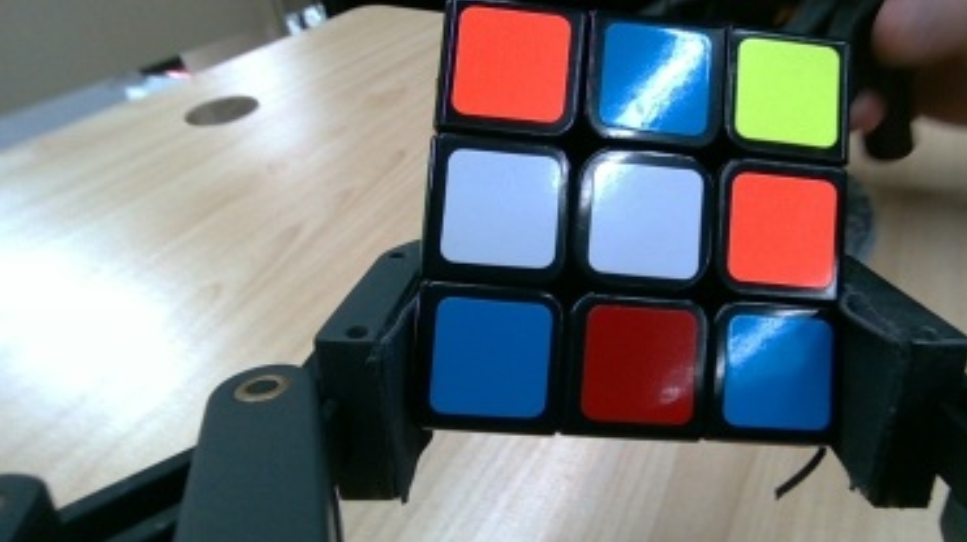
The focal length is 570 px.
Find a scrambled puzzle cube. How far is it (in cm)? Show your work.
Pixel: (634, 225)
Endpoints: (620, 434), (646, 20)
Span in pixels = √((646 - 620)² + (434 - 20)²) = 415 px
Actual span ≈ 6.1 cm
Depth = focal length × actual span / span in pixels = 570 × 6.1 / 415 = 8.4 cm
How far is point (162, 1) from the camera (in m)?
1.40
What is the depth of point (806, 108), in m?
0.08
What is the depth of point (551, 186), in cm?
8.3
